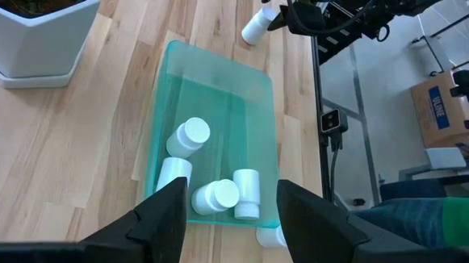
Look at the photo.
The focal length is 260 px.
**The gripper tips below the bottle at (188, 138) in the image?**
yes

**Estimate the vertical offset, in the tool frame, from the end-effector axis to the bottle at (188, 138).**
down 1.8 inches

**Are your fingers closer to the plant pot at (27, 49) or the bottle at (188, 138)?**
bottle

